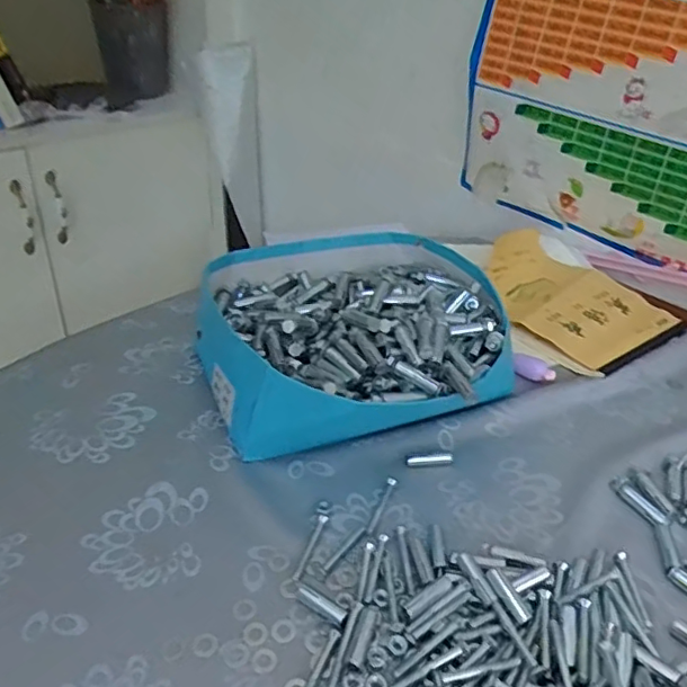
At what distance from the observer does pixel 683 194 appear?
77.9 centimetres

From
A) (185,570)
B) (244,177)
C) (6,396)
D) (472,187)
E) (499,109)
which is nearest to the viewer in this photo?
(185,570)

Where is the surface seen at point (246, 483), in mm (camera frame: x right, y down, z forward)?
(-81, 117, 543)

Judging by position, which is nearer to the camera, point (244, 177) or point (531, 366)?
point (531, 366)

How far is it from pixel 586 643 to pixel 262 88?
121.8 centimetres

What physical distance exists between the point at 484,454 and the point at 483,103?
56.2 cm

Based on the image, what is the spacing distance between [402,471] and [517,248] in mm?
441

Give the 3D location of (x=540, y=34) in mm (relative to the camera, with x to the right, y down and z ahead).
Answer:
(251, -395, 833)

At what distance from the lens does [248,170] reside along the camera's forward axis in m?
1.45

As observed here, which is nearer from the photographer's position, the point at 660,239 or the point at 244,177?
the point at 660,239

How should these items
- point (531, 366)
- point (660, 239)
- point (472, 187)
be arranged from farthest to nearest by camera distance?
1. point (472, 187)
2. point (660, 239)
3. point (531, 366)

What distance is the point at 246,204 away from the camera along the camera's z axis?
147.7cm

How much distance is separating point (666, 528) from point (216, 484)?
363 millimetres

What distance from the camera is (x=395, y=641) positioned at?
1.392 feet

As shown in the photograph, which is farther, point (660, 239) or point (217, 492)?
point (660, 239)

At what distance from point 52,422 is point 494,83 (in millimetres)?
703

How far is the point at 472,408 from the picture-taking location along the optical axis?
624 mm

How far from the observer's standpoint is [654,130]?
0.77 m

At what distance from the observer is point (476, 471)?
564 mm

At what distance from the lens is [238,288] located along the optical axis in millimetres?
693

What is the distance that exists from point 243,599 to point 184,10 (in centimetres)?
121.8

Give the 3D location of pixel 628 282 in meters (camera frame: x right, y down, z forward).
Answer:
(0.375, -0.081, 0.857)

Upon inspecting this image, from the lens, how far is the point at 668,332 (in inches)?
29.15
